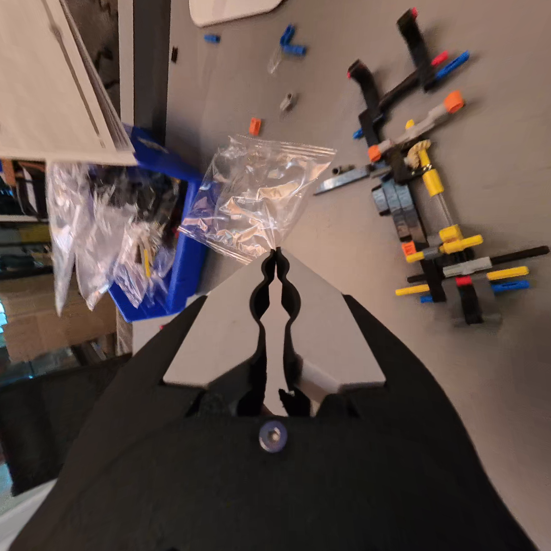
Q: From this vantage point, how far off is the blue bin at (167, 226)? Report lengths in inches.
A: 11.7 in
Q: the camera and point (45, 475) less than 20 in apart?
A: no
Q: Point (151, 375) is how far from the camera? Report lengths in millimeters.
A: 65 mm
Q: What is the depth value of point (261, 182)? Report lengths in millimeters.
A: 241 mm
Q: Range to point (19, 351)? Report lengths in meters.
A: 2.380 m
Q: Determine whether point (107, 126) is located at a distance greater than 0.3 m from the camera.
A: no
